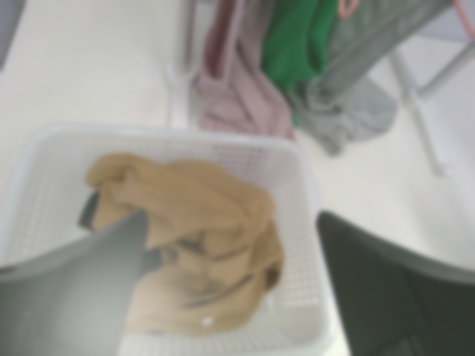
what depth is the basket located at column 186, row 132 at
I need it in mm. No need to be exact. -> 370 millimetres
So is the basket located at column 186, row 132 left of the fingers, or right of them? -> Left
